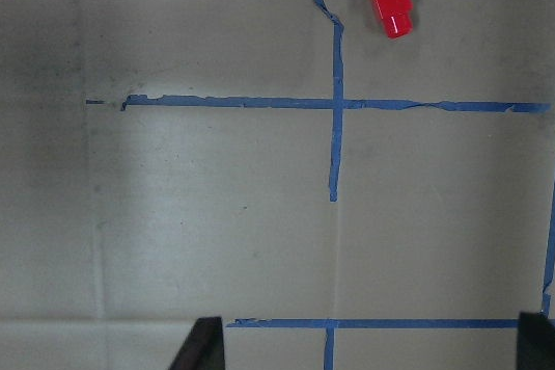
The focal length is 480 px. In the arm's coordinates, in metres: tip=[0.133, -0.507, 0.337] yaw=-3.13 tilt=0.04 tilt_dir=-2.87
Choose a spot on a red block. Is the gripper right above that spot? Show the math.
Red block: at (391, 3)
Where the gripper would land: (330, 174)
Gap right in the picture: about 0.058 m
Gap up in the picture: about 0.165 m
Picture right, in the arm's axes = (cos(yaw), sin(yaw)) = (cos(-3.13), sin(-3.13)) = (-1.000, -0.012)
Picture up, in the arm's axes = (-sin(yaw), cos(yaw)) = (0.012, -1.000)
Move = gap right * picture right + gap up * picture up = 0.058 * (-1.000, -0.012) + 0.165 * (0.012, -1.000) = (-0.056, -0.166) m
Goal = tip + move = (0.133, -0.507) + (-0.056, -0.166) = (0.077, -0.673) m
Distance to move = sqrt((-0.056)^2 + (-0.166)^2) = 0.175 m
Lined up (within 0.02 m)? 0.175 >= 0.02, so no
